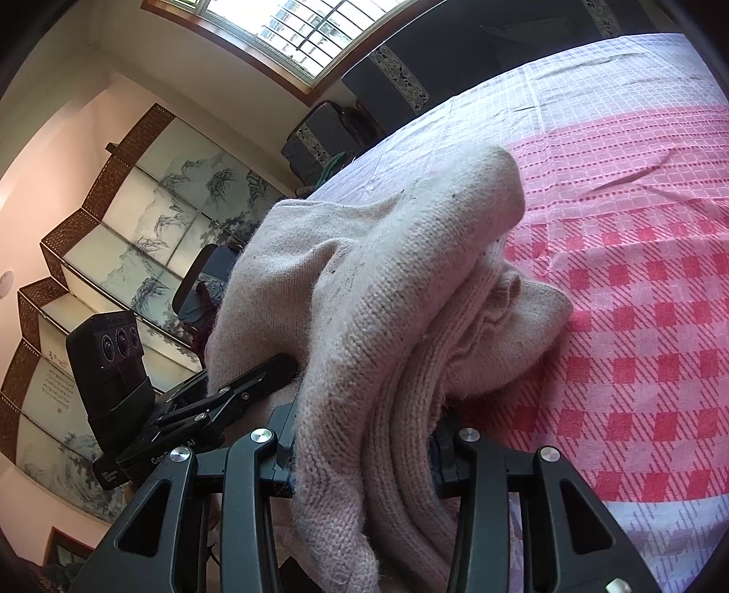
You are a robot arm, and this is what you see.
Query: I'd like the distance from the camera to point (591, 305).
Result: Its depth is about 10.5 cm.
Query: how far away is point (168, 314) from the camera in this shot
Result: The camera is 157.6 cm from point (168, 314).
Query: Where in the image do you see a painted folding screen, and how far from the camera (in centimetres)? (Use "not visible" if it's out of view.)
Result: (136, 238), 148.7 cm
